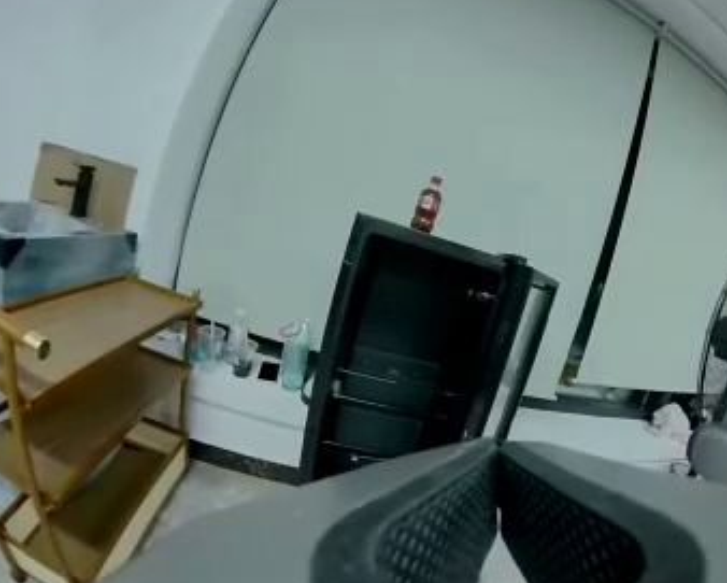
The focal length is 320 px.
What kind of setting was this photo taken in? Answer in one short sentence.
It was taken indoors, in a room with large pale blinds along the far side.
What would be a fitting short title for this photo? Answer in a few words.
Gripper facing an open black cabinet
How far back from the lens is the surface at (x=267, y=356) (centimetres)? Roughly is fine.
That's 143 centimetres.
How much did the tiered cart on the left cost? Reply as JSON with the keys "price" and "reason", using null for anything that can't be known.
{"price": null, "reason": "The photo doesn't show what the cart cost."}
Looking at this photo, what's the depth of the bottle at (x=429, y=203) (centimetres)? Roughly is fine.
Its depth is about 83 centimetres.
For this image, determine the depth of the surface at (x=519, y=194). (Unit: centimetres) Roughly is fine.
119 centimetres or so.
